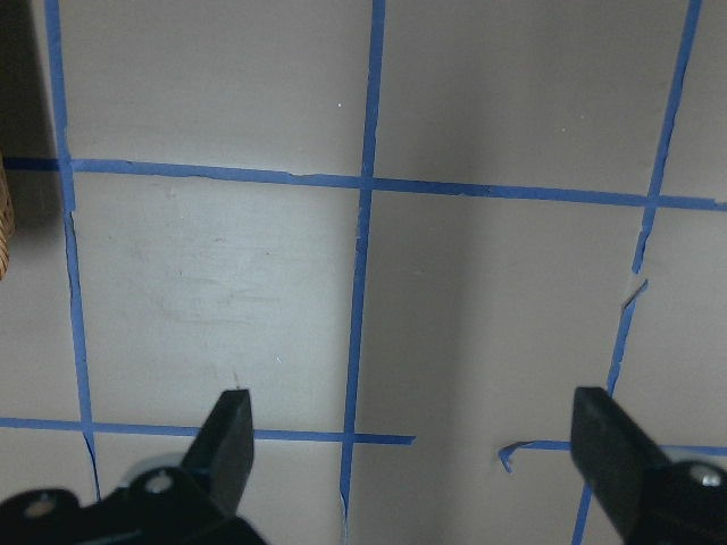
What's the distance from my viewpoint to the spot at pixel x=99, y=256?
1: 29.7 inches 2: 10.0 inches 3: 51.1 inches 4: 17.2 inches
4
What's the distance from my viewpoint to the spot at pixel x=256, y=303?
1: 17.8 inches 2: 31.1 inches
1
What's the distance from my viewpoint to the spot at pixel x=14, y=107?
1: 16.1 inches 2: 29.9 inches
1
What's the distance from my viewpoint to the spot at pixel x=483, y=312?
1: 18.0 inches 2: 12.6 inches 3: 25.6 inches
1
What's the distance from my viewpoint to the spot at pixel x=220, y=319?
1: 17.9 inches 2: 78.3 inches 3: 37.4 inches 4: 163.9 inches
1
